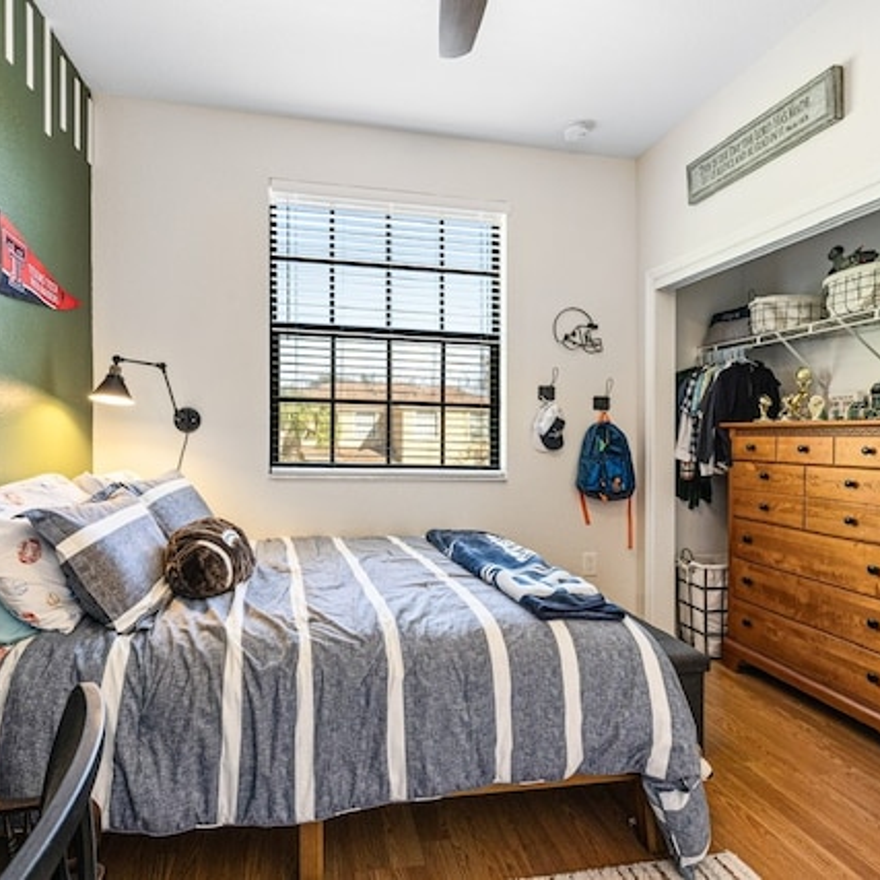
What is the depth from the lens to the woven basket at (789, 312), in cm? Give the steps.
Edge pixels: (749, 316), (822, 308)
True span parallel to the image plane ~ 36.9 cm
Span in the image = sqrt((822 - 749)**2 + (316 - 308)**2) = 73 px
Focal length ~ 560 px
Depth = focal length * true span / span in the image = 560 * 36.9 / 73 = 283.1 cm
